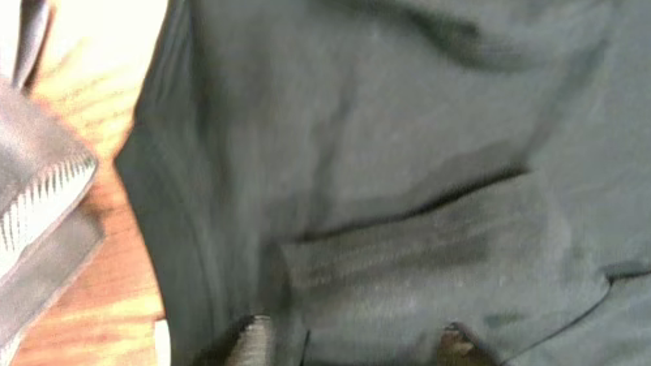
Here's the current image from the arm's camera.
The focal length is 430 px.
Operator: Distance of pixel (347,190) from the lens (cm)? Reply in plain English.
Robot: Its depth is about 20.7 cm.
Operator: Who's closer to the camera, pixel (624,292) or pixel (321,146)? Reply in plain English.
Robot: It's pixel (321,146).
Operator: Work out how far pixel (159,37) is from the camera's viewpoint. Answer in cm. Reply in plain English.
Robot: Around 18.9 cm.
